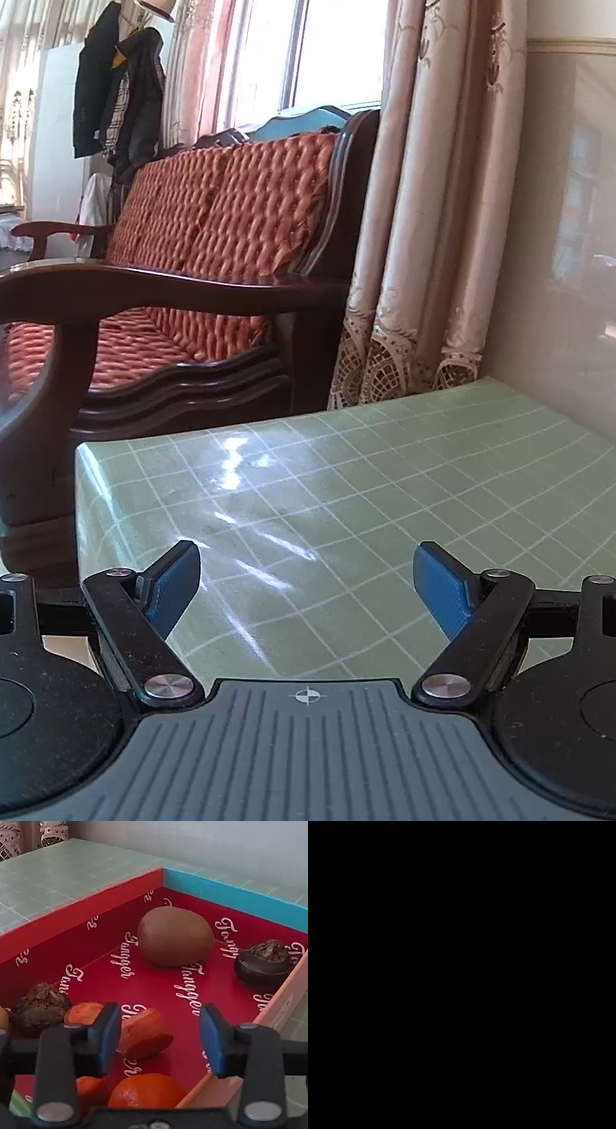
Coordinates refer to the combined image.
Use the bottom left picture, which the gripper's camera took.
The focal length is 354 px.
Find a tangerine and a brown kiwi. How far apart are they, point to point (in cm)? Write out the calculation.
Tangerine: at (146, 1091), depth ≈ 14.2 cm
Brown kiwi: at (176, 936), depth ≈ 26.8 cm
Difference across the image ≈ 6.7 cm
Depth difference = 26.8 − 14.2 = 12.6 cm
Total distance = √(difference across the image² + depth difference²) = √(6.7² + 12.6²) = 14.3 cm
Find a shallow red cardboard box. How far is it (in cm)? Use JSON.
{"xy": [164, 985], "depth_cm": 26.7}
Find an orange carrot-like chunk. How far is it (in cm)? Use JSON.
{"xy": [147, 1033], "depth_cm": 19.3}
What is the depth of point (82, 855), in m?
0.57
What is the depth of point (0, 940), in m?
0.22
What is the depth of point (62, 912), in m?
0.26
